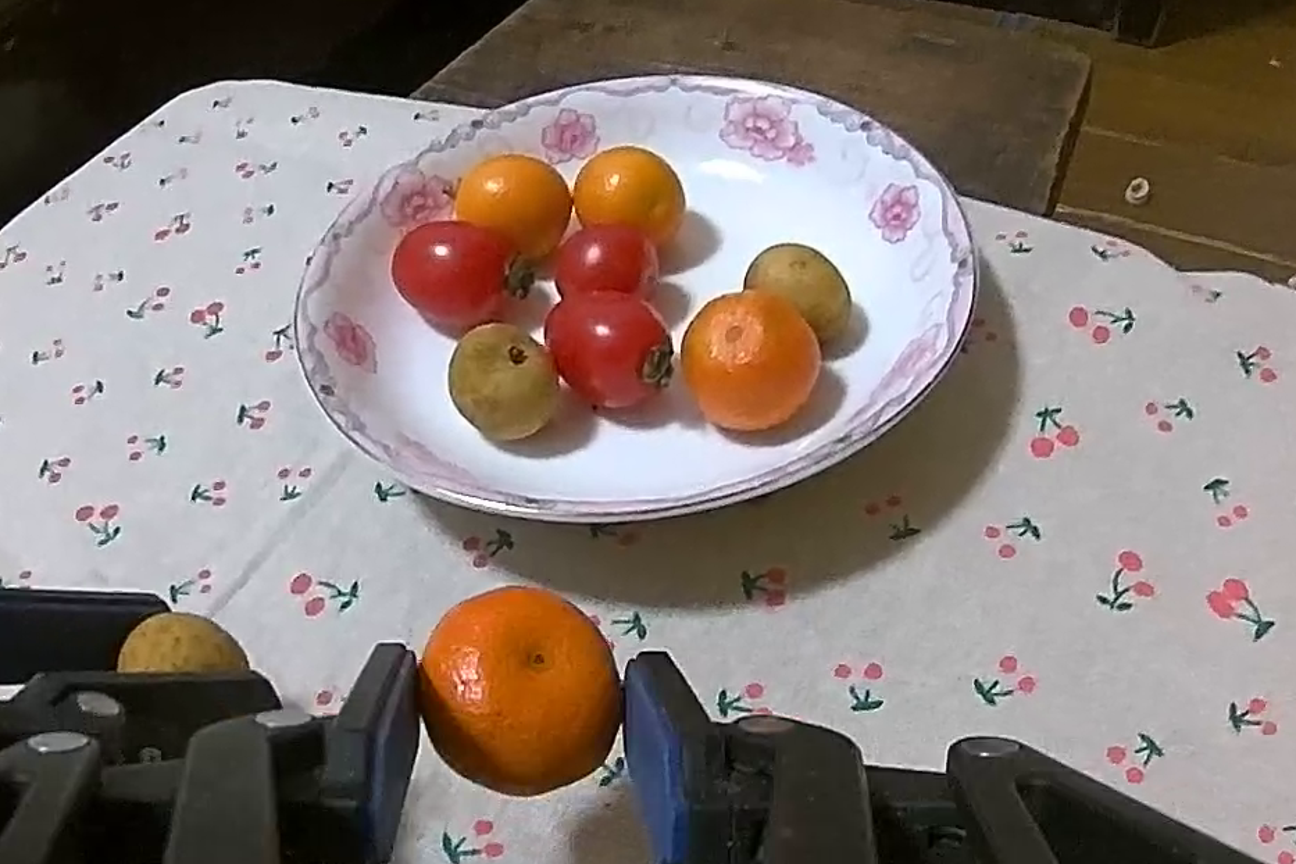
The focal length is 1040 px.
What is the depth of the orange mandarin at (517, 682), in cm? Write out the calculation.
Actual size: about 3.0 cm
Edges: (490, 590), (549, 791)
Size in the image = sqrt((549 - 490)^2 + (791 - 590)^2) = 209 px
Distance = focal length * actual size / size in the image = 1040 * 3.0 / 209 = 14.9 cm
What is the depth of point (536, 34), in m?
0.475
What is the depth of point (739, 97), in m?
0.322
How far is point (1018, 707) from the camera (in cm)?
19.8
